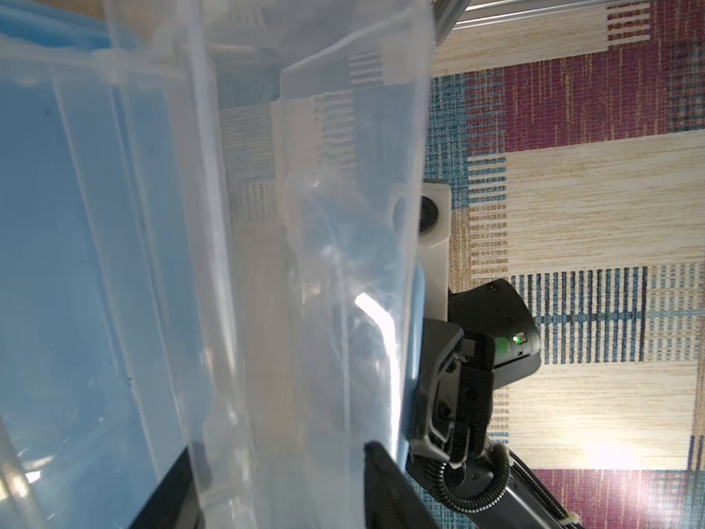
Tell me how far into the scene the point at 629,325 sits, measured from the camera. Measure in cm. About 72.2 cm.
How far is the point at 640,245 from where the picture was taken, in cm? About 70.3 cm.
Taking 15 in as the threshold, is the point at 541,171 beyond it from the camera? Yes.
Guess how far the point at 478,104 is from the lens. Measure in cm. About 65.5 cm.
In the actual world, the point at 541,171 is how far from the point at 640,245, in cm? About 20.2 cm.
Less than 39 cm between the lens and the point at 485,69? No.
